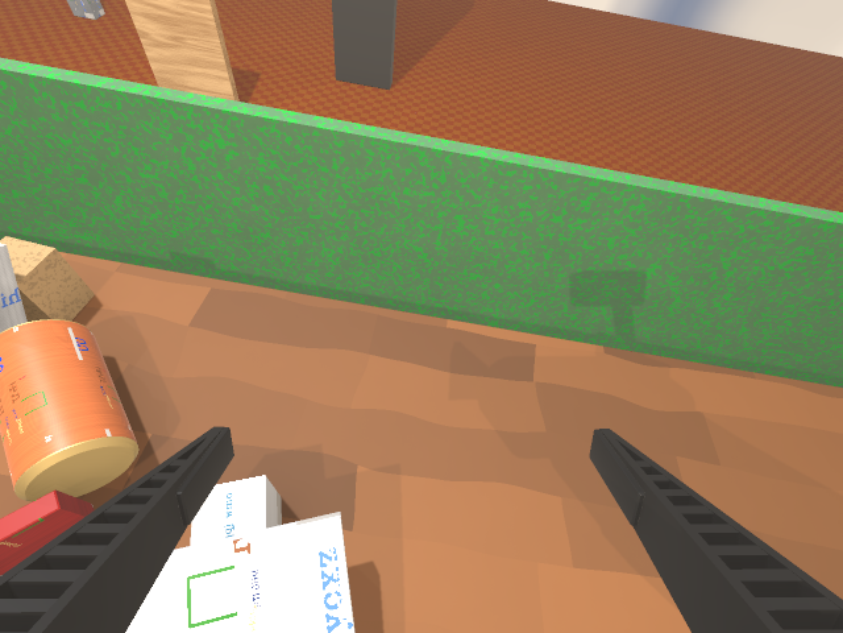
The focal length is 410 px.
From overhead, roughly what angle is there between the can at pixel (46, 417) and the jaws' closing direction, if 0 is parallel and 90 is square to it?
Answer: ~53°.
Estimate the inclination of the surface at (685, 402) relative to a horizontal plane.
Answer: ~0°.
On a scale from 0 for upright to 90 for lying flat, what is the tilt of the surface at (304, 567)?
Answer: ~71°.
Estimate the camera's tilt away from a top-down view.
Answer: ~36°.
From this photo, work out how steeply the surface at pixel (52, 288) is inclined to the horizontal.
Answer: ~90°.
